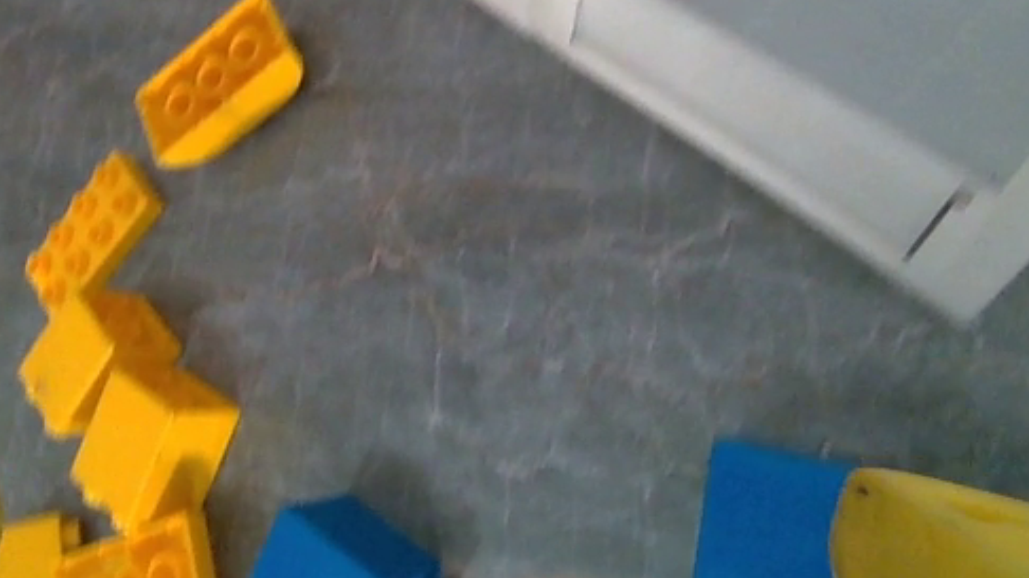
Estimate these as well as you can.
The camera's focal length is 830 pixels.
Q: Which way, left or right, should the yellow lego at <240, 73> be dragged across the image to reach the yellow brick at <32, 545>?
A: Left.
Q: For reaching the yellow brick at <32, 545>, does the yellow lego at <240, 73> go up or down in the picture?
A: Down.
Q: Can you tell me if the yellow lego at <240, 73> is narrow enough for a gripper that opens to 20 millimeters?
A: Nope.
